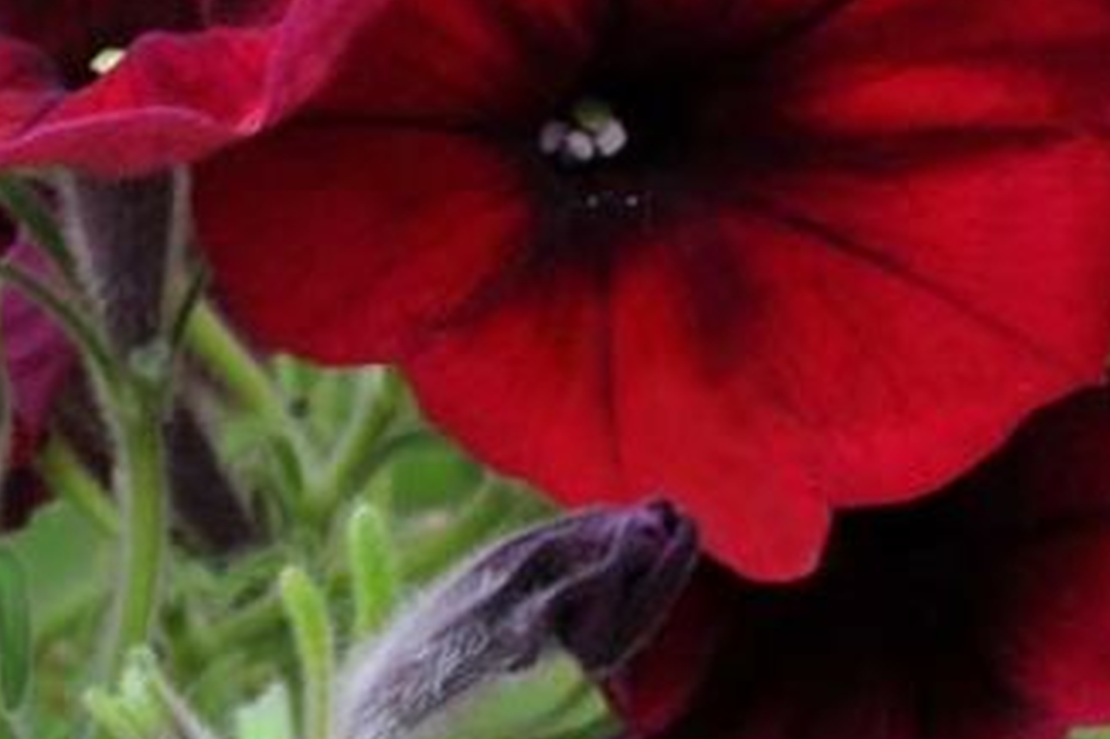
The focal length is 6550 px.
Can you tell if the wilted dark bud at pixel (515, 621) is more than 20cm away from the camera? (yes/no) Yes.
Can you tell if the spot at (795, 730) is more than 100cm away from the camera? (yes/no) No.
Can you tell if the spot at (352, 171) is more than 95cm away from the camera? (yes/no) No.
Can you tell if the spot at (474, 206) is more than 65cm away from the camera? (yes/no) No.
